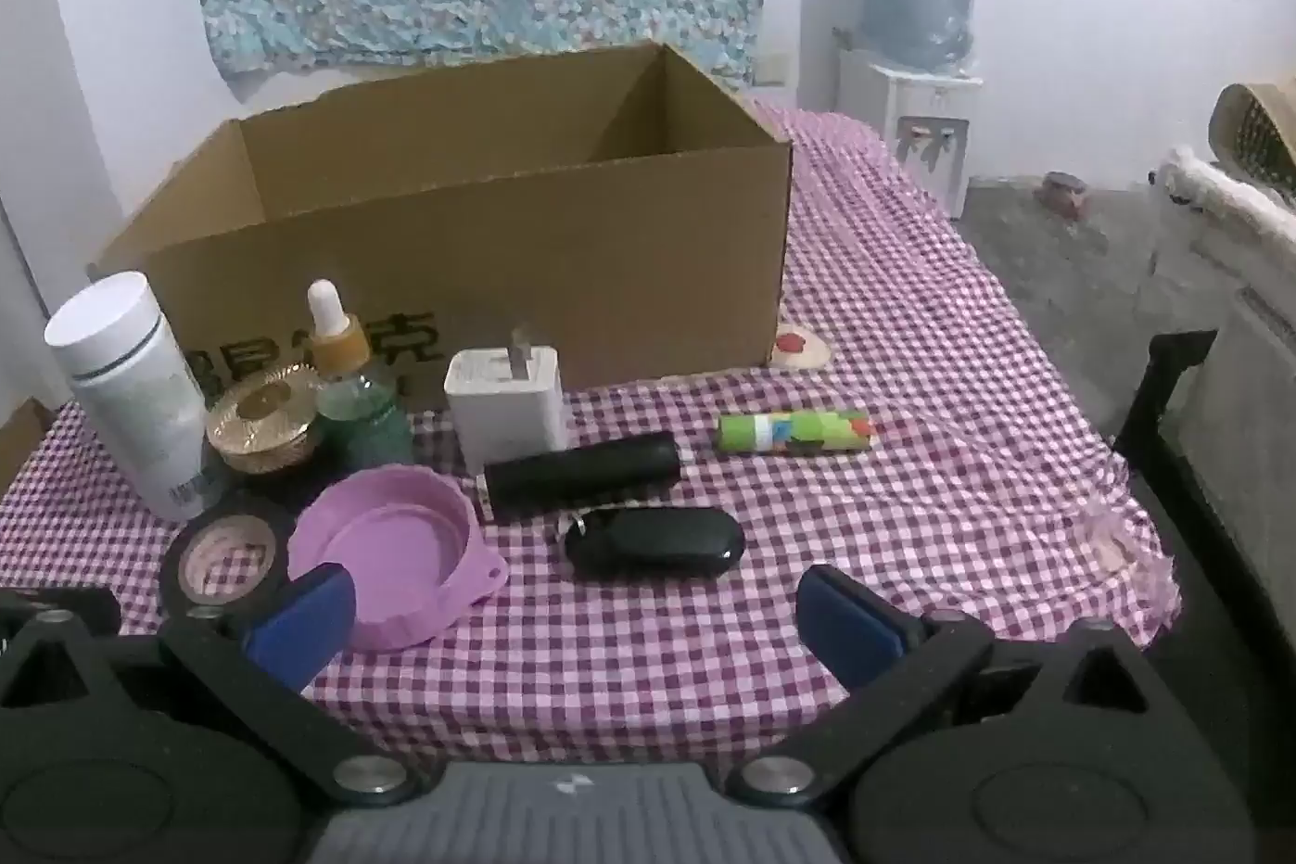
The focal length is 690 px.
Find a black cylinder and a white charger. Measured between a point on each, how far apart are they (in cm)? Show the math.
Black cylinder: pixel (579, 477), depth ≈ 33.1 cm
White charger: pixel (505, 399), depth ≈ 33.9 cm
Difference across the image ≈ 5.3 cm
Depth difference = 33.9 − 33.1 = 0.8 cm
Distance = √(difference across the image² + depth difference²) = √(5.3² + 0.8²) = 5.4 cm
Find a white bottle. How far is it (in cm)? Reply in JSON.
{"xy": [130, 399], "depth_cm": 30.5}
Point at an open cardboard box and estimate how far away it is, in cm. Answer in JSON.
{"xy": [473, 250], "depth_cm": 31.4}
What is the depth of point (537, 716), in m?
0.267
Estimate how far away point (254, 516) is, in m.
0.345
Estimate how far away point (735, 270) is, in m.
0.335
